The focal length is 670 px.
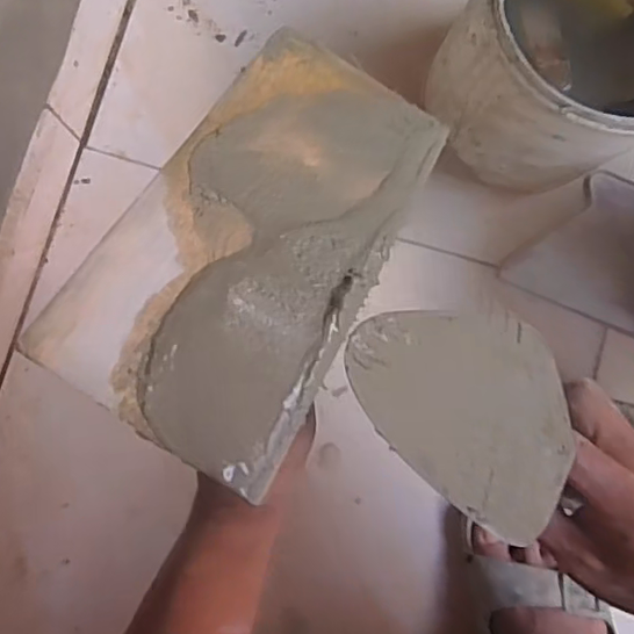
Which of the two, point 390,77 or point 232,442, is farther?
point 390,77

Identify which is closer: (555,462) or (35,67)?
(555,462)

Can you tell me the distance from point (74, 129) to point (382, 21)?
29.9cm

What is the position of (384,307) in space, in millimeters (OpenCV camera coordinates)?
(59, -11, 615)

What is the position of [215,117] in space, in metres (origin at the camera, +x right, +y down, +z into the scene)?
(-0.039, -0.076, 0.247)

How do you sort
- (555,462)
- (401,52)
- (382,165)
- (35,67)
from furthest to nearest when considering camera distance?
(401,52)
(35,67)
(555,462)
(382,165)

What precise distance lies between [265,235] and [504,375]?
0.405ft

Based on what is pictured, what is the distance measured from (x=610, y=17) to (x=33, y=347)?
0.499 metres

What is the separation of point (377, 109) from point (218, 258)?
0.314ft

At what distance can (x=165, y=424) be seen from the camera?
212 mm

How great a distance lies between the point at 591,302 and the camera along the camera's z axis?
62.4 cm

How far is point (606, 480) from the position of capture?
338mm

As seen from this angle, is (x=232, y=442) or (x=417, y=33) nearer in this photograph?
(x=232, y=442)

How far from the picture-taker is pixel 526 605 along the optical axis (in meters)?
0.564

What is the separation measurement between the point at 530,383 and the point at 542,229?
34.4 centimetres

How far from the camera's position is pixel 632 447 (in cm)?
35.3

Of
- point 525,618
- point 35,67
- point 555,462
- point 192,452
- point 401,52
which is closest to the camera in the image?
point 192,452

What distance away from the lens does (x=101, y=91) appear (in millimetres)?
594

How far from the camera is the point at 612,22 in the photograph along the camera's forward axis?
1.699ft

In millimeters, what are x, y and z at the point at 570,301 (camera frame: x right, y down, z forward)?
(221, -17, 622)

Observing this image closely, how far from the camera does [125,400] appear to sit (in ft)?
0.692

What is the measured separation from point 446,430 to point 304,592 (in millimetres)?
368

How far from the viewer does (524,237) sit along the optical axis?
0.612m
